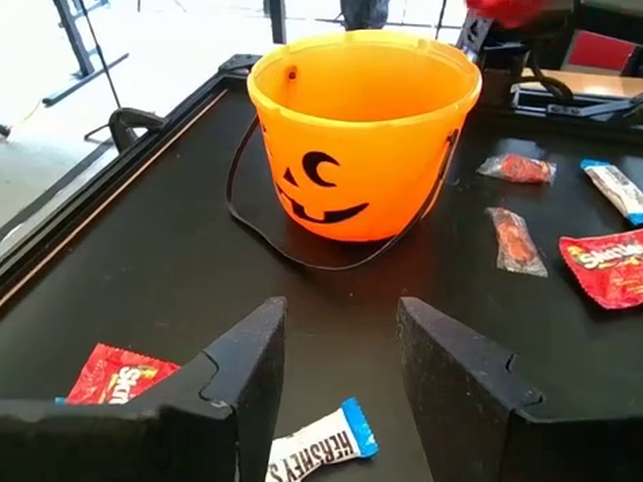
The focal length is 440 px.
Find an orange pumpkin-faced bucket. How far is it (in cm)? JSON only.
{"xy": [365, 93], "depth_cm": 42.2}
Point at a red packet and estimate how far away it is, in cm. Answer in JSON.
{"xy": [626, 273], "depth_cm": 33.7}
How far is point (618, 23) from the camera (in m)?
0.645
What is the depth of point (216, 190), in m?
0.466
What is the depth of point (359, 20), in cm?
285.6
